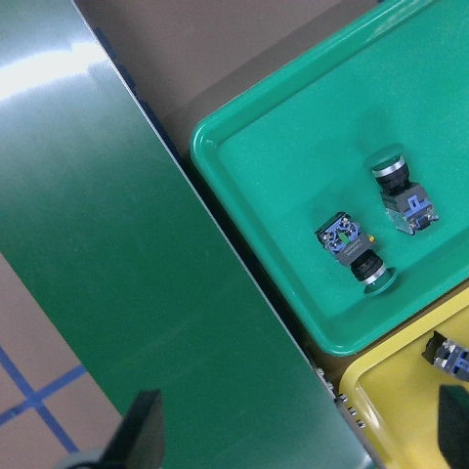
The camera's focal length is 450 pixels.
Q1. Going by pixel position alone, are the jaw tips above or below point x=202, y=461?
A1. above

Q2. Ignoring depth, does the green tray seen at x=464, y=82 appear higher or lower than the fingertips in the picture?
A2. higher

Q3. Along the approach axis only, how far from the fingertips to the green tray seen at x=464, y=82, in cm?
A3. 30

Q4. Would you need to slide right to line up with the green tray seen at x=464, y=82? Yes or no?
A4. yes

